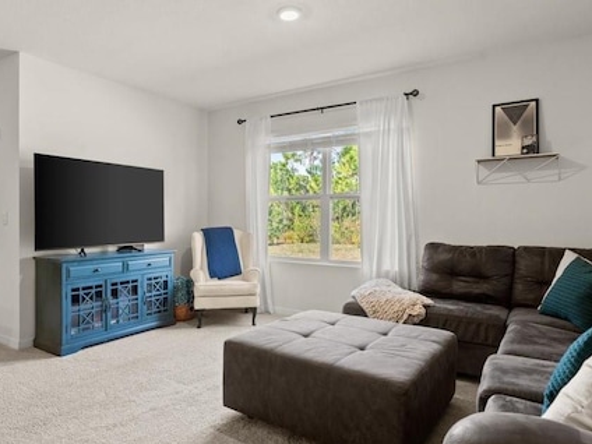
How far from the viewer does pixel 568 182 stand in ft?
11.1

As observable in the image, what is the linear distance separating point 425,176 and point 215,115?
8.83ft

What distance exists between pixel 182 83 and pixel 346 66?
65.4 inches

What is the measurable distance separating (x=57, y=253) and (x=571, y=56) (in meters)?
4.52

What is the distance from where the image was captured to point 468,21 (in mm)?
3010

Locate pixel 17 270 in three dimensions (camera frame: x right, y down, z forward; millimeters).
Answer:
(-2341, 402, 3271)

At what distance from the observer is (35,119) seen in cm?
333

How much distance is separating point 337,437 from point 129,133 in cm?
356

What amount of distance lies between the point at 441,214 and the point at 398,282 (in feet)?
2.39

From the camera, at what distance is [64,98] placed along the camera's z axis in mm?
3578

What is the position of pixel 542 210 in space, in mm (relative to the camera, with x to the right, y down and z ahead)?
(1929, -97, 3462)

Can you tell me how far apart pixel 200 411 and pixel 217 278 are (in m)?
2.17

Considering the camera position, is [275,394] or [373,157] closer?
[275,394]

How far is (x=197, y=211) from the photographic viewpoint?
512 cm

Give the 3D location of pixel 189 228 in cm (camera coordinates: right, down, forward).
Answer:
(-133, 7, 498)

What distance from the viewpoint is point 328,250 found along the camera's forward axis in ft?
14.7

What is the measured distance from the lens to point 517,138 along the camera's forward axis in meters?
3.49

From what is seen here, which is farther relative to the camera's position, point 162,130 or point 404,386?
point 162,130

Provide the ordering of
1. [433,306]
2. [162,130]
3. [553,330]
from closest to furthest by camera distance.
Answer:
[553,330], [433,306], [162,130]

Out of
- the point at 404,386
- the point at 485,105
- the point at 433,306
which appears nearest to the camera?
the point at 404,386

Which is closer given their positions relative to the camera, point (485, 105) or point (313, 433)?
point (313, 433)

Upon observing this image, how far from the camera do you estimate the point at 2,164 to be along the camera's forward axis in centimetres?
337

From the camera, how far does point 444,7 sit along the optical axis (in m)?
2.79
